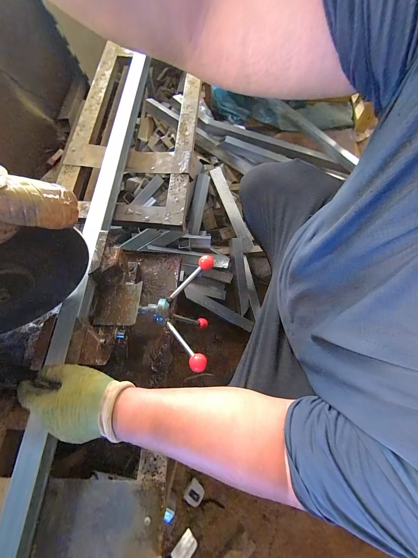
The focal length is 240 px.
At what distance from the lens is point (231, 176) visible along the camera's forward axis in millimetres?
1049

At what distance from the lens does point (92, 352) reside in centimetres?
44.2

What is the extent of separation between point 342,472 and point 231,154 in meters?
1.074

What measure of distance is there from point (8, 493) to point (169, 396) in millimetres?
340

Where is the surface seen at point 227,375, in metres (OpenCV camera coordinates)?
(0.064, 0.347, 0.849)

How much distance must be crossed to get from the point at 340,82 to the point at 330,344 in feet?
0.896

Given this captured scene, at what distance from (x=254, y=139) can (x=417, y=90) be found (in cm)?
97.4

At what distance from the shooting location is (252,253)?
986 millimetres

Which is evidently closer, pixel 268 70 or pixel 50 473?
pixel 268 70

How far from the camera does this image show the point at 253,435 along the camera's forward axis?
29.5 cm

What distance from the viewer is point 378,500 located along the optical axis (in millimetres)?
205

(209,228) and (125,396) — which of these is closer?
(125,396)

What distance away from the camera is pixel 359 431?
0.765ft

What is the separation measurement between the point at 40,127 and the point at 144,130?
0.440m

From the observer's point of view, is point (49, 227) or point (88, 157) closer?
point (49, 227)

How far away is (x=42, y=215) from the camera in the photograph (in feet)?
0.911

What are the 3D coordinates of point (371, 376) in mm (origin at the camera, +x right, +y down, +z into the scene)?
(163, 98, 242)

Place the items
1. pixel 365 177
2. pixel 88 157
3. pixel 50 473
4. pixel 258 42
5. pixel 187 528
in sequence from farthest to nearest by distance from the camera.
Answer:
pixel 187 528
pixel 88 157
pixel 50 473
pixel 365 177
pixel 258 42

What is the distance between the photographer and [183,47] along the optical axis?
0.692ft

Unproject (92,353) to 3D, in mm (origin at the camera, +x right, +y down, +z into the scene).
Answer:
(-224, 141, 441)

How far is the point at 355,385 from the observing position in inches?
10.22

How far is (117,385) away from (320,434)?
26.4 cm

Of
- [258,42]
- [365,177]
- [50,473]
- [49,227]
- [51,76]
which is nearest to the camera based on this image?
[258,42]
